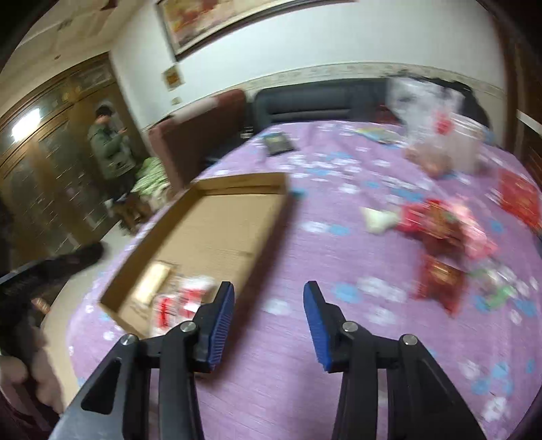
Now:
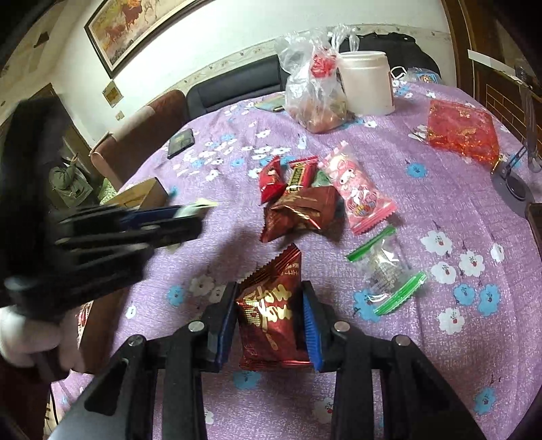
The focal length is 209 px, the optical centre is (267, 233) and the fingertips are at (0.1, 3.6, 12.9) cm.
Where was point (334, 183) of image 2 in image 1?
[464, 225]
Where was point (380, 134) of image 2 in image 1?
[473, 191]
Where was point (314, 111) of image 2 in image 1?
[432, 159]
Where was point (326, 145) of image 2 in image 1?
[445, 192]
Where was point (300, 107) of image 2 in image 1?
[421, 152]
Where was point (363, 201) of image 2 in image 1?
[482, 242]
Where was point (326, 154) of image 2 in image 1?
[450, 200]
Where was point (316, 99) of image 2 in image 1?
[435, 150]
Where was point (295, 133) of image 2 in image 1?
[416, 173]
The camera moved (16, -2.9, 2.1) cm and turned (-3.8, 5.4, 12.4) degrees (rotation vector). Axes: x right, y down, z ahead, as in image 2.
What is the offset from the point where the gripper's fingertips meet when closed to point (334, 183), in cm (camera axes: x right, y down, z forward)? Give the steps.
Same point in image 1: (464, 225)
Lens distortion: too large to triangulate
Depth by eye: about 17.4 cm
Right of the camera: about 5.9 cm
Down from the camera: about -4.5 cm
From the fingertips = (right, down, depth) - fingertips = (5.9, -4.5, 17.4) - (0.1, 3.6, 12.9) = (5.8, -8.1, 4.5) cm
Would closing now pinch that exact spot? no
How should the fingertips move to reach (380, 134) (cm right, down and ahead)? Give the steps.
Same point in image 1: (473, 191)
Lens distortion: too large to triangulate
Depth by eye: about 22.1 cm
Right of the camera: about 14.8 cm
Down from the camera: about -13.0 cm
From the fingertips = (right, down, depth) - fingertips = (14.8, -13.0, 22.1) - (0.1, 3.6, 12.9) = (14.7, -16.6, 9.2) cm
Would closing now pinch that exact spot? no
